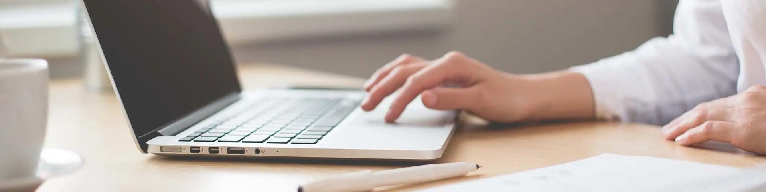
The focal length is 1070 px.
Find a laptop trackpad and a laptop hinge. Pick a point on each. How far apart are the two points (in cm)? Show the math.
Laptop trackpad: pixel (407, 116), depth ≈ 90.2 cm
Laptop hinge: pixel (198, 115), depth ≈ 87.5 cm
Difference in the image plane ≈ 17.2 cm
Depth difference = 90.2 - 87.5 = 2.7 cm
Total distance = √(difference in the image plane² + depth difference²) = √(17.2² + 2.7²) = 17.4 cm
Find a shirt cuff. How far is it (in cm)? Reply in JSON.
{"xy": [602, 91], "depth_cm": 93.6}
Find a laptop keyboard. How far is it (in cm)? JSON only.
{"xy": [278, 122], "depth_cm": 84.5}
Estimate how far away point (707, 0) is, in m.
0.927
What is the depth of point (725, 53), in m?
0.952
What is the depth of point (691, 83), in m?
0.972
